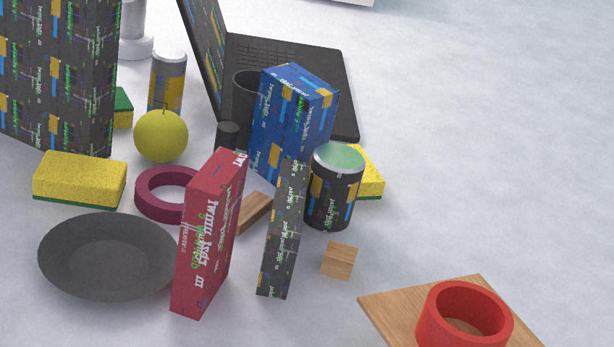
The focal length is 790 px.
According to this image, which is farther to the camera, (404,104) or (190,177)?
(404,104)

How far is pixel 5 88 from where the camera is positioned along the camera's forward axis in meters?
1.115

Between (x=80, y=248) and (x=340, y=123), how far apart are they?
21.29 inches

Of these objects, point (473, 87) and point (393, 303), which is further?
point (473, 87)

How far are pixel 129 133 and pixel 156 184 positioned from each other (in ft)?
0.486

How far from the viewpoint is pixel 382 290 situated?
1028mm

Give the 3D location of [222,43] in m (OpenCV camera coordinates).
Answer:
(-0.160, -0.247, 1.491)

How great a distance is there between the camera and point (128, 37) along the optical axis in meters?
1.418

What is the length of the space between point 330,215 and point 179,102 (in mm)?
314

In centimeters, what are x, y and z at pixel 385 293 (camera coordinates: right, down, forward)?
(9.1, 13.9, 91.0)

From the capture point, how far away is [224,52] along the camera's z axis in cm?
148.3

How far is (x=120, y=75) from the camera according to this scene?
1376mm

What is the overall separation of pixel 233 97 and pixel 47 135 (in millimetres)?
278

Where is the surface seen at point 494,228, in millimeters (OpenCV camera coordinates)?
(287, 84, 1204)

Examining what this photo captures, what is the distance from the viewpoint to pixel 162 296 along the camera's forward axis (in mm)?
941

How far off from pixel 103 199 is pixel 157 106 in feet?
0.711

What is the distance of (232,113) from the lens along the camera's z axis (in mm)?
1225

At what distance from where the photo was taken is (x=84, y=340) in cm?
86.1

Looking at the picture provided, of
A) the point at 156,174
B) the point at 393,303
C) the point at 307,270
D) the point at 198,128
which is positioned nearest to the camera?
the point at 393,303

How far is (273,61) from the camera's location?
1.515m

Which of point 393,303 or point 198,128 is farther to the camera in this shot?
point 198,128

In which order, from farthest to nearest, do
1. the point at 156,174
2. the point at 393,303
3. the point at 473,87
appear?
the point at 473,87
the point at 156,174
the point at 393,303

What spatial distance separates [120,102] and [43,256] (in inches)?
14.35
